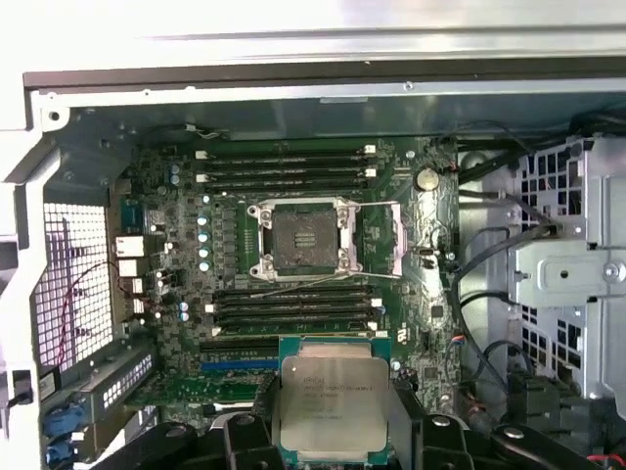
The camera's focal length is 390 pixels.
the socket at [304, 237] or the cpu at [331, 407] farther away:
socket
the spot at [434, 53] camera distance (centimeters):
20.3
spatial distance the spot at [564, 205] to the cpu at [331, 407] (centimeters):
26.2
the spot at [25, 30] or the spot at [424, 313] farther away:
spot at [424, 313]
